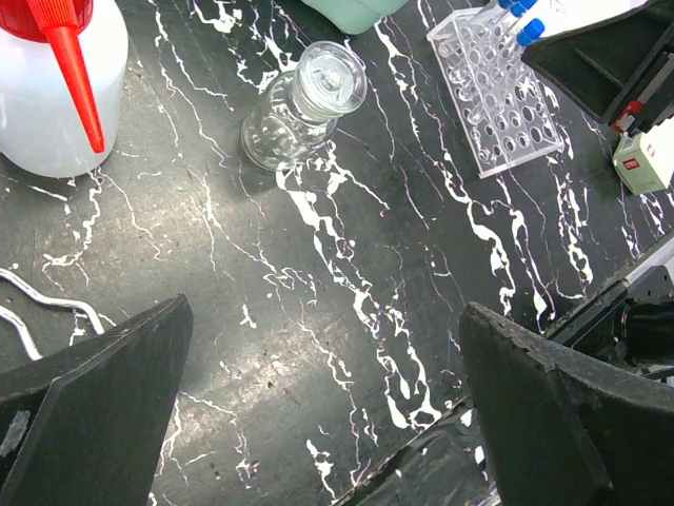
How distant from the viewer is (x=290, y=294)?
0.966 feet

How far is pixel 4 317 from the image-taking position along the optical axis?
0.214 metres

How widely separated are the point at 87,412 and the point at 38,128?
14.4 centimetres

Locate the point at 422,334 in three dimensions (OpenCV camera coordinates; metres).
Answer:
(0.064, 0.061, 0.341)

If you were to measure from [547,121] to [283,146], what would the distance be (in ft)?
1.014

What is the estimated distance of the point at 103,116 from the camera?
0.637 feet

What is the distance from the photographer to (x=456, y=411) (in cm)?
34.7

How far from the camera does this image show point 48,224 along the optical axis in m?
0.235

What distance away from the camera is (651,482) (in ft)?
0.204

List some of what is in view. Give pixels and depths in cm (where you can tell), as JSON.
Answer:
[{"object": "white squeeze bottle", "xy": [33, 89], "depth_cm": 15.5}, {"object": "clear glass vial", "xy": [296, 106]}]

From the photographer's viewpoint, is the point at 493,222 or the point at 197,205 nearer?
the point at 197,205

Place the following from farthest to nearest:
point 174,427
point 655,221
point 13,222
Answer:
1. point 655,221
2. point 174,427
3. point 13,222

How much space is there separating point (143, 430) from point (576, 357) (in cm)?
10.3

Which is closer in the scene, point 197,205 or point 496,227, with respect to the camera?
point 197,205

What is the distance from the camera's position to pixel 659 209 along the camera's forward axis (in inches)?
20.99

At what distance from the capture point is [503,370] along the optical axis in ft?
0.370

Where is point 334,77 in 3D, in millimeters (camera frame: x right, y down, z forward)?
(-1, -88, 230)

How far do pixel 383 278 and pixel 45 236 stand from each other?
21.2 cm
